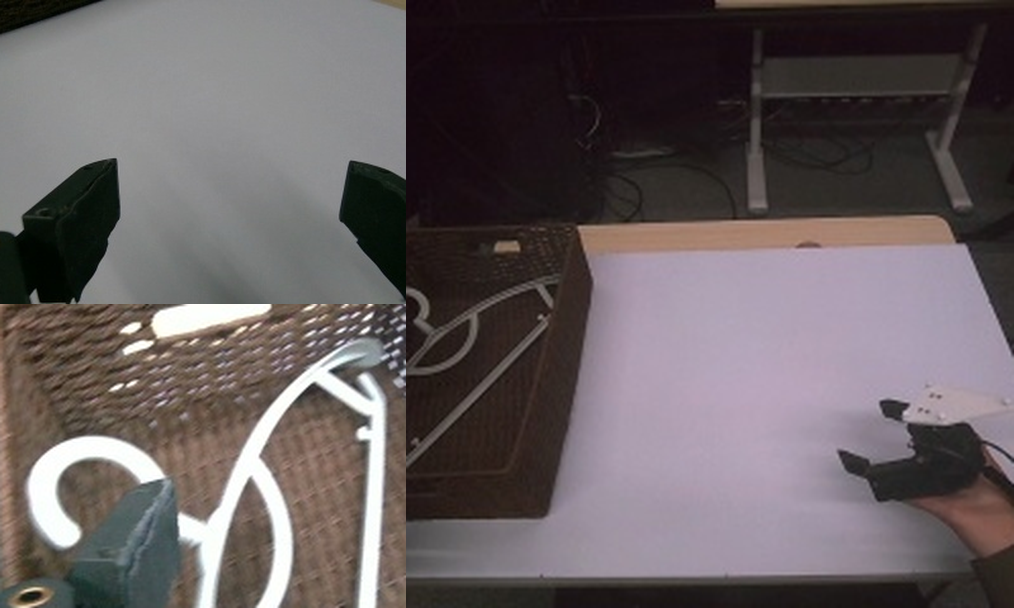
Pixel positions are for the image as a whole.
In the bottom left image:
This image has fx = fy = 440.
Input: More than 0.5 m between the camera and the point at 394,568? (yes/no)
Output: no
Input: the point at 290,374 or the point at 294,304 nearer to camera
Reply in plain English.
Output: It looks like the point at 294,304 is nearer.
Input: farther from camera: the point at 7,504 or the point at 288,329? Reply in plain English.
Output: The point at 288,329.
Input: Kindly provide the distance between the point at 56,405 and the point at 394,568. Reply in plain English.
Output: approx 0.25 m
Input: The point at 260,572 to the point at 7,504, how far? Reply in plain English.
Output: It's about 0.16 m.
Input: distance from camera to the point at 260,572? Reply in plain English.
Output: Approximately 0.29 m.
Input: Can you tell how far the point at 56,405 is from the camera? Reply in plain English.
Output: About 0.32 m.
